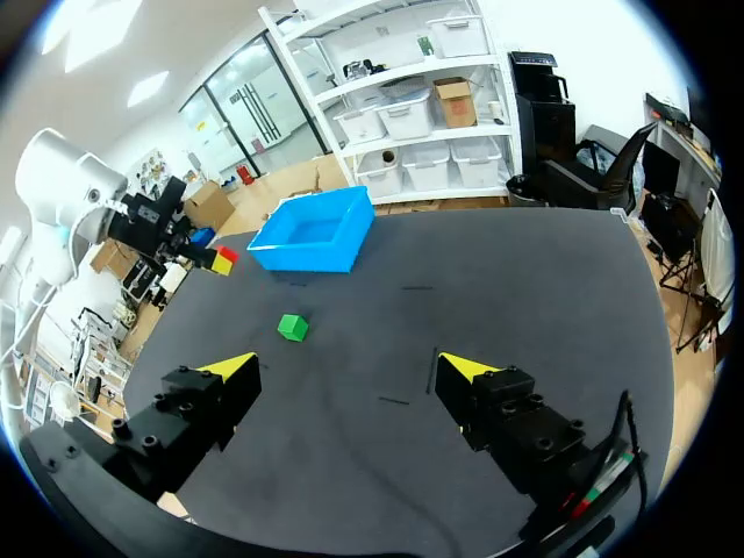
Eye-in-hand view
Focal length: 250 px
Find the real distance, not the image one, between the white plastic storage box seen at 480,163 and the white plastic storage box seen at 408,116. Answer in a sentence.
The real-world distance between the white plastic storage box seen at 480,163 and the white plastic storage box seen at 408,116 is approximately 49.3 centimetres.
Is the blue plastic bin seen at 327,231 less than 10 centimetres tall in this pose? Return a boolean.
true
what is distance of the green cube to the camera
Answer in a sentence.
The camera sees the green cube at a depth of 34.6 centimetres.
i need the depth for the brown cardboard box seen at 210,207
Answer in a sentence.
In this image, the depth of the brown cardboard box seen at 210,207 is roughly 283.5 centimetres.
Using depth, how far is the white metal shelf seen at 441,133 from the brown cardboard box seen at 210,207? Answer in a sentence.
Between the white metal shelf seen at 441,133 and the brown cardboard box seen at 210,207, the distance is 298.5 centimetres.
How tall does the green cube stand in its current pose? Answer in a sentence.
The green cube stands 2.7 centimetres high.
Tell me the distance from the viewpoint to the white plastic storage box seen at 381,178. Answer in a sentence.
The estimated depth of the white plastic storage box seen at 381,178 from the camera is 153.9 centimetres.
